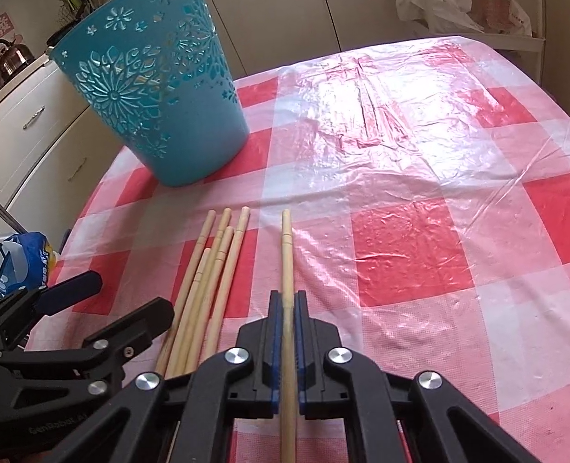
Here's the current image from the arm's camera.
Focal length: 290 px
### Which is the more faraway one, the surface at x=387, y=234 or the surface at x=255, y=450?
the surface at x=387, y=234

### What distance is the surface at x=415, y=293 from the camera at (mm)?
118 mm

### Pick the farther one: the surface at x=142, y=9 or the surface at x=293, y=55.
the surface at x=293, y=55

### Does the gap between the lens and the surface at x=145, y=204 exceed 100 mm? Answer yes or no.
yes

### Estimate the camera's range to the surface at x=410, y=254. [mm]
130 mm

